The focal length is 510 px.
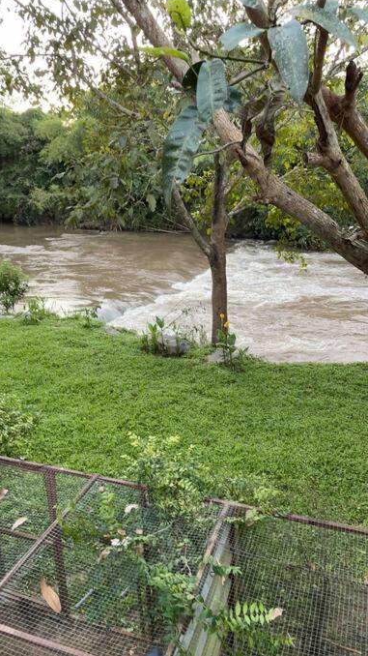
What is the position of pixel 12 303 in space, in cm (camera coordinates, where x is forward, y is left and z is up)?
(743, 249, 36)

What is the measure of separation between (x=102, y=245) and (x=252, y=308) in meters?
7.34

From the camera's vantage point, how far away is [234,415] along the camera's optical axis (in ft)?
12.4

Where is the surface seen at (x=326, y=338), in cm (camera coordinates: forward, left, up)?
(662, -184, -13)

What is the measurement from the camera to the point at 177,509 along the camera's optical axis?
5.50 ft

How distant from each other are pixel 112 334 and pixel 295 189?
2715mm

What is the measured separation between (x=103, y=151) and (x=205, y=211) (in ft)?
5.36

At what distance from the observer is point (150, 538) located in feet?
4.98

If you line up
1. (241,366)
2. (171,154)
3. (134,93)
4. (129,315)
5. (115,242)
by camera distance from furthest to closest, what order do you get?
1. (115,242)
2. (129,315)
3. (241,366)
4. (134,93)
5. (171,154)

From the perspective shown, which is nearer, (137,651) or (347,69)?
(137,651)

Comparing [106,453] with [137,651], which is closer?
[137,651]

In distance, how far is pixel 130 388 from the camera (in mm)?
4309

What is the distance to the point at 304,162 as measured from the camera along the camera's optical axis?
2424mm

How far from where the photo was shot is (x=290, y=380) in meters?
4.44

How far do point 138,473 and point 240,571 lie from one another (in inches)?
20.2

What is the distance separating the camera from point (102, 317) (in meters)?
7.60

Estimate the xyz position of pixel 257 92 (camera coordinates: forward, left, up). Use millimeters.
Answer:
(2316, -332, 1062)

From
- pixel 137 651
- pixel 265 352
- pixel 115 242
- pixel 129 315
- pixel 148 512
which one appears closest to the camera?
pixel 137 651

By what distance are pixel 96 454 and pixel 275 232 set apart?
12.6m

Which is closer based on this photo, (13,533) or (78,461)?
(13,533)

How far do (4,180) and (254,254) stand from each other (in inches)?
457

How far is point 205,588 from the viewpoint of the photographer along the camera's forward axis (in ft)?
4.77

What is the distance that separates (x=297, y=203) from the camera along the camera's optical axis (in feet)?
8.39
